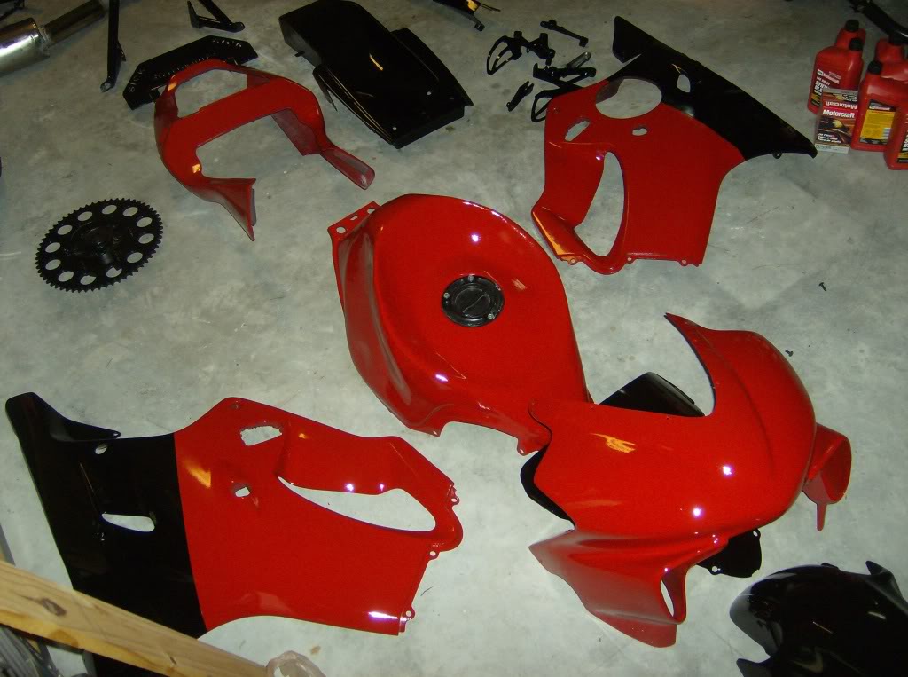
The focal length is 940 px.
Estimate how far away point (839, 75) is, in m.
2.219
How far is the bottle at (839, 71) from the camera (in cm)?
225.0
